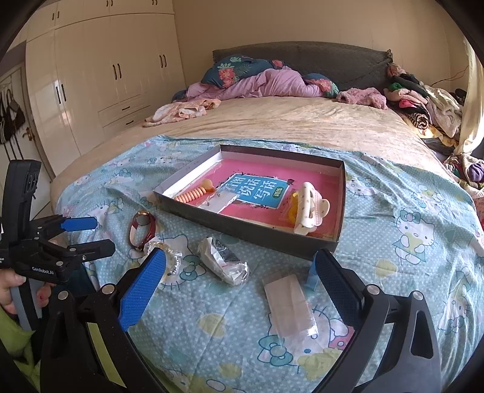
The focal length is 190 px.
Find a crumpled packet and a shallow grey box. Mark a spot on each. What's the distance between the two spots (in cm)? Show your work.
Crumpled packet: at (224, 263), depth: about 20.9 cm
Shallow grey box: at (242, 233), depth: about 24.3 cm
Difference in the image plane: about 3.7 cm
Depth difference = 24.3 - 20.9 = 3.4 cm
Distance = sqrt(difference in the image plane^2 + depth difference^2) = sqrt(3.7^2 + 3.4^2) = 5.0 cm
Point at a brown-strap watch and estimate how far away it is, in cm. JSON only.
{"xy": [144, 228], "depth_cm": 30.0}
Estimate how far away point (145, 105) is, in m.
2.088
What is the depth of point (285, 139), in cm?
53.5
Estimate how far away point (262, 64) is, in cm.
134.5
